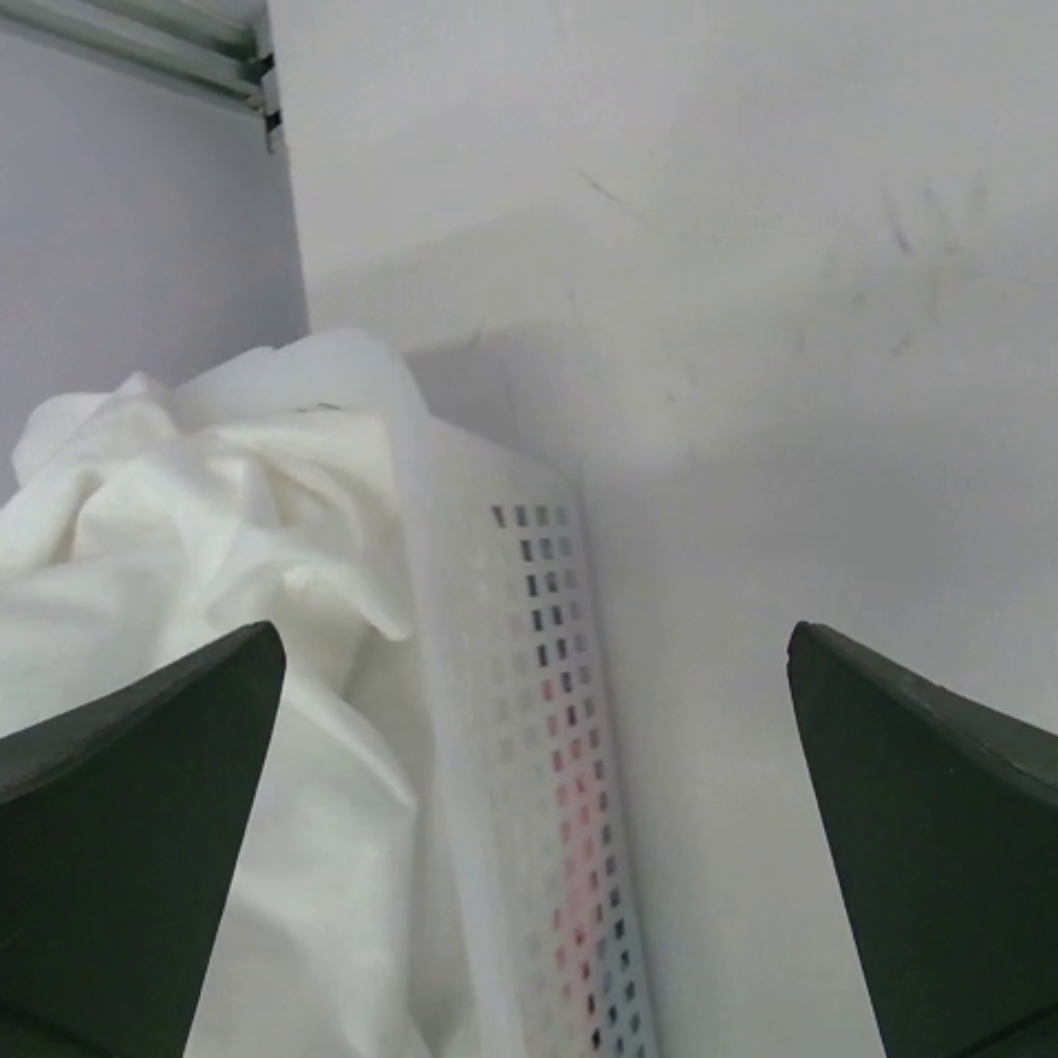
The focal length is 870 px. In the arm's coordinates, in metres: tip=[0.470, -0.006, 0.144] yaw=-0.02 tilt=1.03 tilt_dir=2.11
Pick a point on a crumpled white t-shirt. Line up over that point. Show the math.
Crumpled white t-shirt: at (162, 554)
Spot straight below the gripper: (840, 577)
Offset right in the picture: about -0.141 m
Offset up in the picture: about 0.007 m
Picture right, in the arm's axes = (cos(yaw), sin(yaw)) = (cos(-0.02), sin(-0.02)) = (1.000, -0.020)
Picture up, in the arm's axes = (-sin(yaw), cos(yaw)) = (0.020, 1.000)
Move = offset right * picture right + offset up * picture up = -0.141 * (1.000, -0.020) + 0.007 * (0.020, 1.000) = (-0.141, 0.010) m
New position = tip + move = (0.470, -0.006) + (-0.141, 0.010) = (0.329, 0.004) m
Distance to move = sqrt((-0.141)^2 + 0.010^2) = 0.141 m
Lined up before moving (within 0.02 m)? 0.141 >= 0.02, so no
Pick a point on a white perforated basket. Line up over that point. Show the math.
White perforated basket: at (547, 730)
Spot straight below the gripper: (840, 577)
Offset right in the picture: about -0.066 m
Offset up in the picture: about -0.046 m
Picture right, in the arm's axes = (cos(yaw), sin(yaw)) = (cos(-0.02), sin(-0.02)) = (1.000, -0.020)
Picture up, in the arm's axes = (-sin(yaw), cos(yaw)) = (0.020, 1.000)
Move = offset right * picture right + offset up * picture up = -0.066 * (1.000, -0.020) + (-0.046) * (0.020, 1.000) = (-0.067, -0.045) m
New position = tip + move = (0.470, -0.006) + (-0.067, -0.045) = (0.403, -0.051) m
Distance to move = sqrt((-0.067)^2 + (-0.045)^2) = 0.081 m
Lined up before moving (within 0.02 m)? 0.081 >= 0.02, so no
